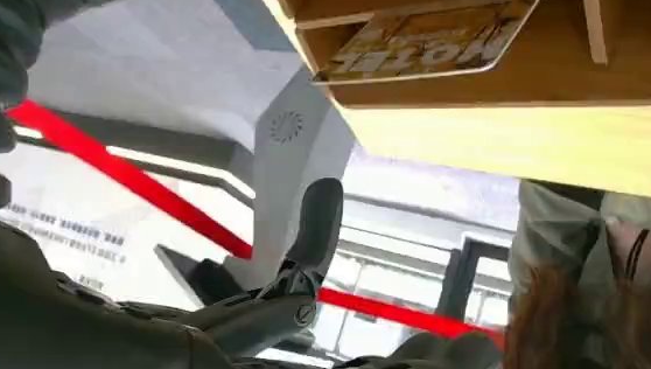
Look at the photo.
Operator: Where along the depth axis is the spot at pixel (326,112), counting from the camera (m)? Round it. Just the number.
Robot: 1.19
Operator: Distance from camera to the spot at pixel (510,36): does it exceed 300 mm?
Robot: no
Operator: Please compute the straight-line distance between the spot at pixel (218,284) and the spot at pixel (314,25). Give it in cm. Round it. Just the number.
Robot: 101
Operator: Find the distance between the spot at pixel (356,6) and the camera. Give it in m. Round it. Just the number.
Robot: 0.16
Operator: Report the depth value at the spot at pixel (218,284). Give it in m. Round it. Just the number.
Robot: 1.11
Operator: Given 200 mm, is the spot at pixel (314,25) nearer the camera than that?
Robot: yes
